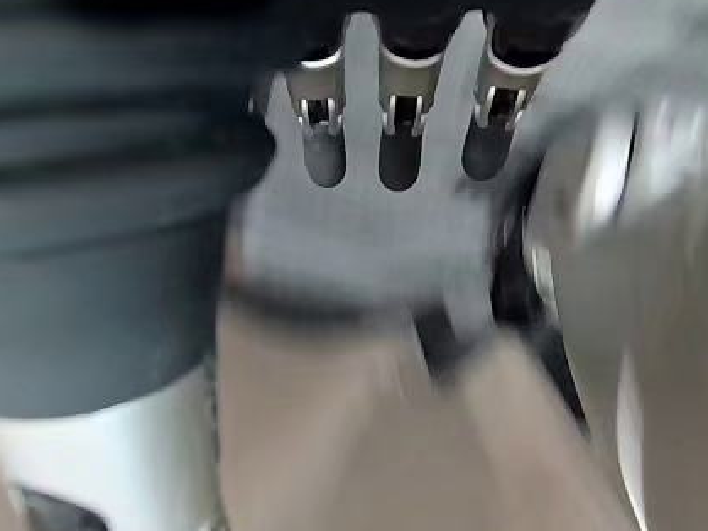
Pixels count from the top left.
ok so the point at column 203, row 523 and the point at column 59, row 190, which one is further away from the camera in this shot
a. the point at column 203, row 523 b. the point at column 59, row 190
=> a
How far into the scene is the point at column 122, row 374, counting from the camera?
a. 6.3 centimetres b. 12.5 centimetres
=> a
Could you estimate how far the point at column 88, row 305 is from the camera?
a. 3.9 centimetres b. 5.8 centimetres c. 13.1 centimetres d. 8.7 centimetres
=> b
